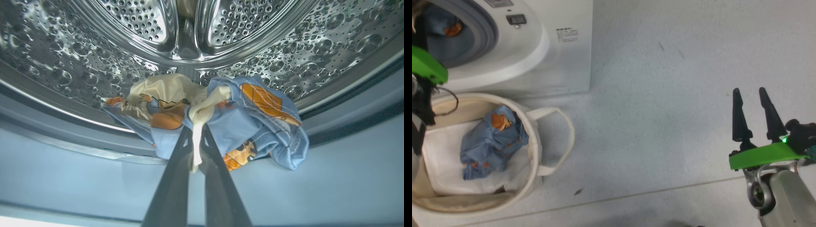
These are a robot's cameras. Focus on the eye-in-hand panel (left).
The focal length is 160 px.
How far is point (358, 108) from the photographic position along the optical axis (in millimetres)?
218

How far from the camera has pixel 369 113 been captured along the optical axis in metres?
0.208
